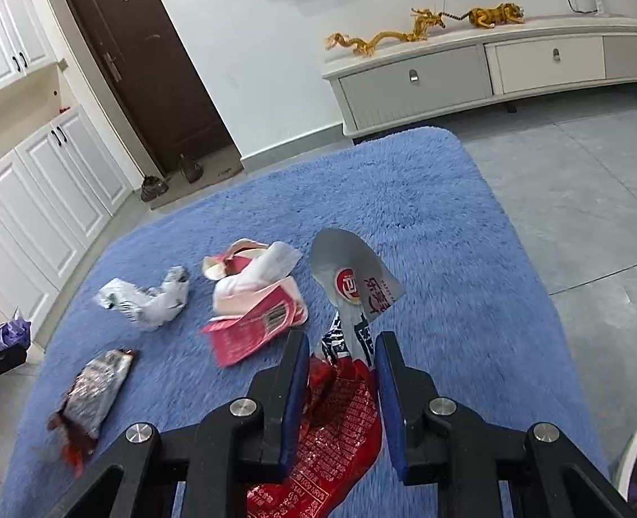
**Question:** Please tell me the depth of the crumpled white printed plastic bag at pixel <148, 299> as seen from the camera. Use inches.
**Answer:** 11.4 in, roughly.

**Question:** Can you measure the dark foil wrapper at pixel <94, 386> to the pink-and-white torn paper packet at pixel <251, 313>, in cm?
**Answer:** Estimated: 17.4 cm.

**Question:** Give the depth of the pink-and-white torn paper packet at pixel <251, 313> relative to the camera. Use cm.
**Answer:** The camera is 23.2 cm from the pink-and-white torn paper packet at pixel <251, 313>.

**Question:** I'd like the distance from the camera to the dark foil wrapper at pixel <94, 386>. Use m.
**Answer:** 0.246 m or so.

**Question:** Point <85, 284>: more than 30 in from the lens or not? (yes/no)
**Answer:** no

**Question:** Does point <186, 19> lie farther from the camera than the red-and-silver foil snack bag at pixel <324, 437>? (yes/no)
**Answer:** yes

